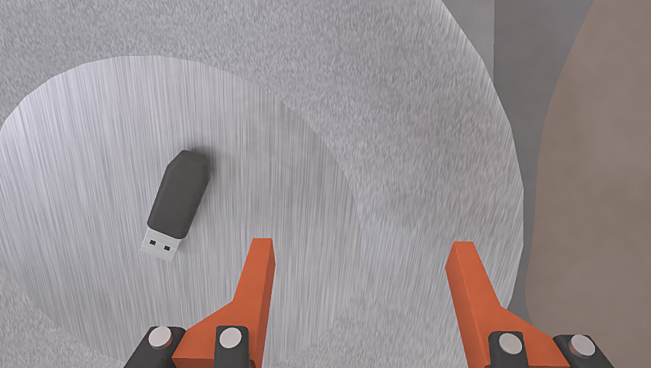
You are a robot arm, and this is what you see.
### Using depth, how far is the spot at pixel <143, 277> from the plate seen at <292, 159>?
7.8 cm.

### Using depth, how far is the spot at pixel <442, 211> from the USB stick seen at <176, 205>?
8.8 cm.

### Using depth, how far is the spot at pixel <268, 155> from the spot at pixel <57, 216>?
8.2 cm.

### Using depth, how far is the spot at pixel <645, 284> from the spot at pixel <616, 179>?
5.1 cm.

